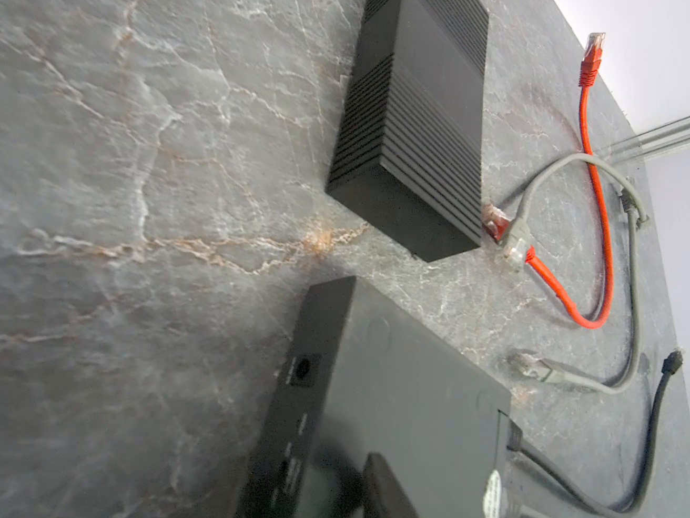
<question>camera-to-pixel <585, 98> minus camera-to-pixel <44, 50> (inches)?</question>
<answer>Roughly 12.4 in farther from the camera.</answer>
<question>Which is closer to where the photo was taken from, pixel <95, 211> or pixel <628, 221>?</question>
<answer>pixel <95, 211></answer>
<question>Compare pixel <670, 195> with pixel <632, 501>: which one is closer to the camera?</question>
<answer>Closer: pixel <632, 501></answer>
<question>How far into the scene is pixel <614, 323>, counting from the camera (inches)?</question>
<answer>It's roughly 15.0 in from the lens.</answer>
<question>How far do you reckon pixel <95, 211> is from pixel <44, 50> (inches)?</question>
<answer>Somewhere around 1.6 in.</answer>
